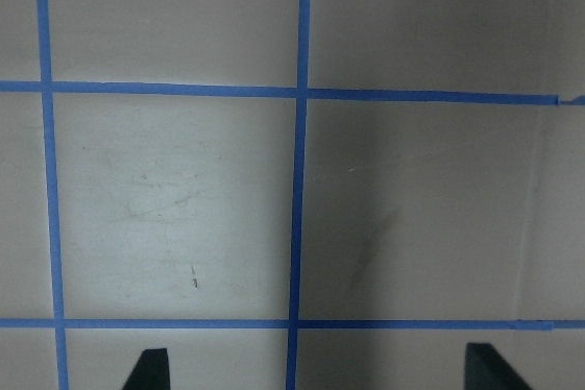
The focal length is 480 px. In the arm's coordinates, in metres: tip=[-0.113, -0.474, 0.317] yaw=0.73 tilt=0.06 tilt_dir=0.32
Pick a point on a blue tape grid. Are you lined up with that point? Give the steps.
Blue tape grid: pixel (47, 88)
Going straight down, the gripper lands at: (274, 197)
Gap right in the image ≈ -0.212 m
Gap up in the image ≈ 0.112 m
Image right, in the arm's axes = (cos(yaw), sin(yaw)) = (cos(0.73), sin(0.73)) = (0.745, 0.667)
Image up, in the arm's axes = (-sin(yaw), cos(yaw)) = (-0.667, 0.745)
Move = gap right × image right + gap up × image up = -0.212 × (0.745, 0.667) + 0.112 × (-0.667, 0.745) = (-0.233, -0.058) m
Target = tip + move = (-0.113, -0.474) + (-0.233, -0.058) = (-0.346, -0.532) m
Length of the move = √((-0.233)² + (-0.058)²) = 0.240 m
Lined up (within 0.02 m)? 0.240 ≥ 0.02, so no
